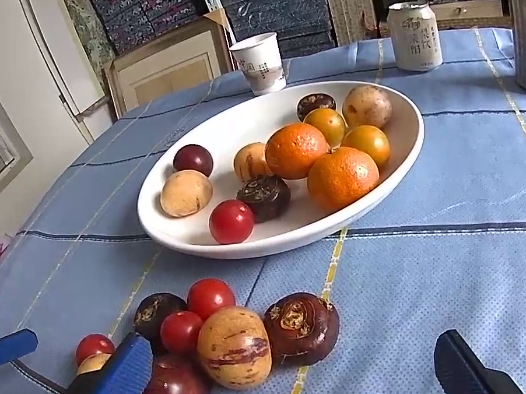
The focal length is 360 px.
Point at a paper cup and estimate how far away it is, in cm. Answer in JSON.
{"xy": [260, 62], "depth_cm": 46.9}
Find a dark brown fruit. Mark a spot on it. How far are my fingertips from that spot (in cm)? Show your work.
Where the fingertips would meet: pixel (297, 334), depth ~ 12.9 cm
Dark brown fruit: pixel (303, 329), depth ~ 17.7 cm
Ahead = object depth - fingertip depth = 17.7 - 12.9 = 4.8 cm
Right of the fingertips ~ 0.3 cm
Down from the fingertips ~ 1.1 cm
Total distance = sqrt(ahead**2 + right**2 + down**2) = sqrt(4.8**2 + 0.3**2 + 1.1**2) = 4.9 cm
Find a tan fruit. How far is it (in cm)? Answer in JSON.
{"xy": [234, 347], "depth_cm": 16.1}
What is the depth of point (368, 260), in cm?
22.4
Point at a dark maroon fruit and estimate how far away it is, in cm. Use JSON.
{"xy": [175, 390], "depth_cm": 15.8}
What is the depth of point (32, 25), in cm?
101.9
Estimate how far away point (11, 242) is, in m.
0.432
